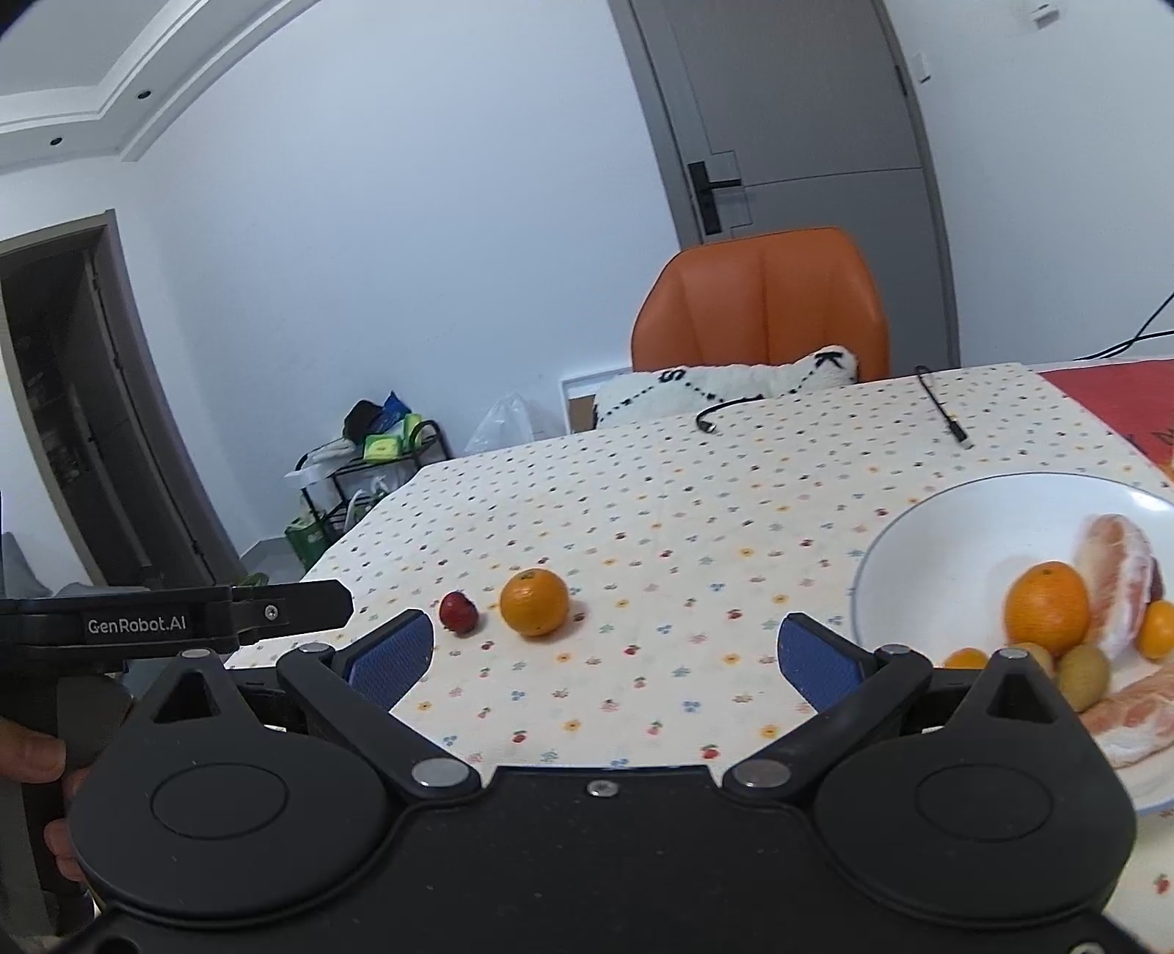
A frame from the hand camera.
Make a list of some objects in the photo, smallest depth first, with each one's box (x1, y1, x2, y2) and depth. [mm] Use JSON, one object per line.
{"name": "orange fruit", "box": [1004, 561, 1090, 657], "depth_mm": 160}
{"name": "white plate", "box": [852, 473, 1174, 814], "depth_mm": 226}
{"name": "orange fruit", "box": [499, 569, 569, 638], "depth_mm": 292}
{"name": "orange leather chair", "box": [631, 227, 889, 381], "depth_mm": 900}
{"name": "white patterned cushion", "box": [594, 346, 858, 428], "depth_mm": 948}
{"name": "gray door", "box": [624, 0, 957, 374], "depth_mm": 1353}
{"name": "white plastic bag", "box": [464, 393, 536, 456], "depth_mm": 1702}
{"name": "black metal cart", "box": [296, 420, 453, 545], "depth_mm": 1921}
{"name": "white plastic bag", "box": [284, 437, 361, 489], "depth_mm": 1923}

